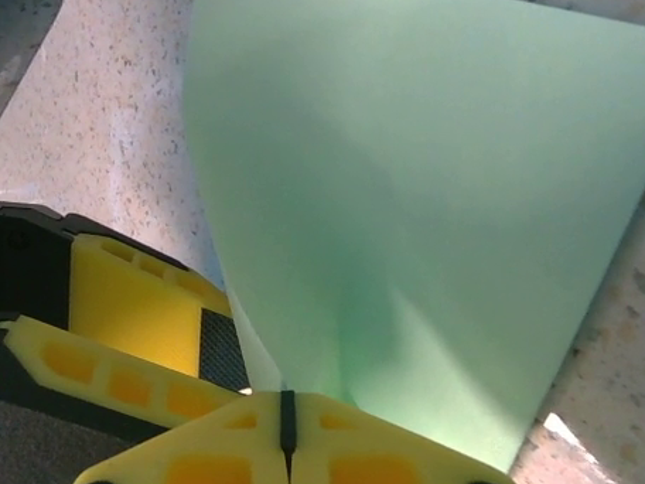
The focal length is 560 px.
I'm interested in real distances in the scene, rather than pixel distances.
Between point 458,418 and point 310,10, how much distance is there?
0.09 m

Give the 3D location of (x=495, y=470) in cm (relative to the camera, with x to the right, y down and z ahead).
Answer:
(2.0, 2.7, 6.7)

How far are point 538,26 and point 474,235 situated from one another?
3.6 centimetres

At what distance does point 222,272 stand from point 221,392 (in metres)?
0.07

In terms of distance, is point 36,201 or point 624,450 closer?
point 624,450

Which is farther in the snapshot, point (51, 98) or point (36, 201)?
point (36, 201)

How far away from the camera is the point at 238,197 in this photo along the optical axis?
159 mm

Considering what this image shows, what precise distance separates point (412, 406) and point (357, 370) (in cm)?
1.7

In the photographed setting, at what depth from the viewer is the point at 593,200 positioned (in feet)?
0.28

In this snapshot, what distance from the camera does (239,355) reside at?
157 millimetres

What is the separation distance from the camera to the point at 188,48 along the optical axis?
16.9 centimetres

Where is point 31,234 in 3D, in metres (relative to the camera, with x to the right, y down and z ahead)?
(-0.075, -0.002, 0.138)

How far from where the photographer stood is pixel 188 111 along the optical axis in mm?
174

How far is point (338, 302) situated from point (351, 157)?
0.03m

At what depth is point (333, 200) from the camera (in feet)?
0.42

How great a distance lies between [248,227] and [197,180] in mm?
32

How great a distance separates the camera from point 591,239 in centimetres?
8.6

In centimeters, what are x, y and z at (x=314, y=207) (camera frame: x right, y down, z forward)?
(-0.2, -0.8, 13.3)

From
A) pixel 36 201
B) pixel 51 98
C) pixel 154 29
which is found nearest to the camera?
pixel 154 29

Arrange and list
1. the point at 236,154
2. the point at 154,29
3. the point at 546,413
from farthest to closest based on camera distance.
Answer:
the point at 154,29 > the point at 236,154 > the point at 546,413

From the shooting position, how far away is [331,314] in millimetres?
134

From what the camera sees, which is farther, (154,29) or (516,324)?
(154,29)

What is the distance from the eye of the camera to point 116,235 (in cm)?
16.1
